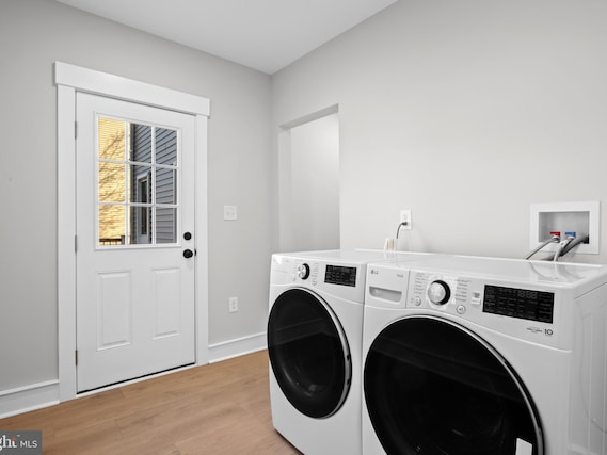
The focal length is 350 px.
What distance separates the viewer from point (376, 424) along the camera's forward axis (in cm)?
115

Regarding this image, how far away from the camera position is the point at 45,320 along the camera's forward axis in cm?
201

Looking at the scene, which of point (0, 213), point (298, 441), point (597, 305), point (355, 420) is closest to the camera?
point (597, 305)

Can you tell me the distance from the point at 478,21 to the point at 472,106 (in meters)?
0.40

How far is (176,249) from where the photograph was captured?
250 cm

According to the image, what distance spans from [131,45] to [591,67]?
2.54 metres

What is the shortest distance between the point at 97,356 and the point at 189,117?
172 centimetres

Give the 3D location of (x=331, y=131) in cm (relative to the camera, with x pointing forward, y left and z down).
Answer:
(354, -29, -98)

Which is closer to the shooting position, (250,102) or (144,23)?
(144,23)

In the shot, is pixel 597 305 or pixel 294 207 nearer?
pixel 597 305

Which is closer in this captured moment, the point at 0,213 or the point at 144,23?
the point at 0,213

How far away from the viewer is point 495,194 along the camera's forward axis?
1.61m

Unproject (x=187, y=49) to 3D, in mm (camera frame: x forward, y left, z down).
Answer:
(2560, 854, -1312)

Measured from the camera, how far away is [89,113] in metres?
2.16

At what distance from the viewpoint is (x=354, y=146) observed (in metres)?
2.30

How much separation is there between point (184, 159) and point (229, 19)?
97 centimetres

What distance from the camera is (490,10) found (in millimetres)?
1624

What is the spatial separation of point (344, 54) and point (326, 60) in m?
0.18

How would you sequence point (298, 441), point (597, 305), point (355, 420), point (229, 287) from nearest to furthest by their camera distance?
point (597, 305) → point (355, 420) → point (298, 441) → point (229, 287)

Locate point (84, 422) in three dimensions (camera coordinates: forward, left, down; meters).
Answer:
(1.82, 1.14, 1.02)

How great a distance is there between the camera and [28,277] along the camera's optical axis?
1965 millimetres

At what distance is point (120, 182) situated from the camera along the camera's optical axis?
230 centimetres

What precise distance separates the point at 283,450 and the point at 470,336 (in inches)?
43.9
